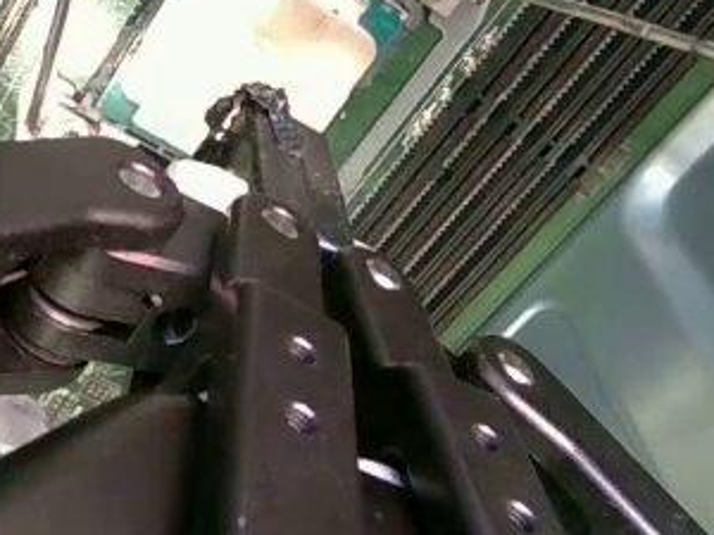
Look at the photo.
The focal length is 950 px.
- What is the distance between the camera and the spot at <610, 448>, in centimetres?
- 12.5 centimetres
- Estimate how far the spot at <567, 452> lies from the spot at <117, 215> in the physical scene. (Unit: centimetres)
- 6.1 centimetres
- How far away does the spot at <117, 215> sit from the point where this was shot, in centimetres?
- 10.6 centimetres
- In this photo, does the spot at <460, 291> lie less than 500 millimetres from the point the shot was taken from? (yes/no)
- yes
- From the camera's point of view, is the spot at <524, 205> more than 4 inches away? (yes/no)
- yes
